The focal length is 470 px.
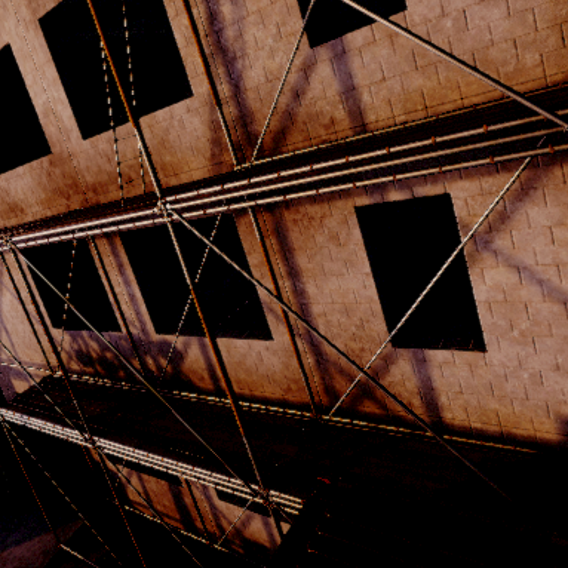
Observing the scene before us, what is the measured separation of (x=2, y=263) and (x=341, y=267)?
31.9 feet

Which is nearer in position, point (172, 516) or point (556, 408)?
point (556, 408)

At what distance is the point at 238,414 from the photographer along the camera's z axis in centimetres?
619

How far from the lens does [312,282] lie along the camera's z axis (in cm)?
691

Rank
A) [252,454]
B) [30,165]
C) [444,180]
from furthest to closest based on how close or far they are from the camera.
[30,165] > [252,454] > [444,180]

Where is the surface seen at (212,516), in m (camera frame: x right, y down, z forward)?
(-1.67, 5.11, 11.31)

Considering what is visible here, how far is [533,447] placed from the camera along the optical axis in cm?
634

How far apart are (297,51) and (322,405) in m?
5.31

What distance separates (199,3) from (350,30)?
14.6 feet

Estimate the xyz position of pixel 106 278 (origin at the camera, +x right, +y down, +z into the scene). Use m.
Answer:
(-3.53, -0.14, 9.13)

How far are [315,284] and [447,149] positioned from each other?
143 inches

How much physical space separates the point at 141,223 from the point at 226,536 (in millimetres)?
8121

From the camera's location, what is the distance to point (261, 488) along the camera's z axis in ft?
21.6

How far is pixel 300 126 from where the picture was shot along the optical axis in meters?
5.88

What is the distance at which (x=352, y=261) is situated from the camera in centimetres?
641

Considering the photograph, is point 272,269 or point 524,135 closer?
point 524,135

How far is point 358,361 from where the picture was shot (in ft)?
23.4

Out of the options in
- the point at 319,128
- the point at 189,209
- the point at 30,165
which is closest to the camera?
the point at 319,128

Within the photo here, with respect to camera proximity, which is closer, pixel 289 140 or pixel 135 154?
pixel 289 140

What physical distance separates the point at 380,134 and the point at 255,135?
1838mm

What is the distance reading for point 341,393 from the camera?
298 inches

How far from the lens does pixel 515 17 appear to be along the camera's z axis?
4312 millimetres

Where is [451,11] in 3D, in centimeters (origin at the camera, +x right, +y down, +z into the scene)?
(164, -269, 452)
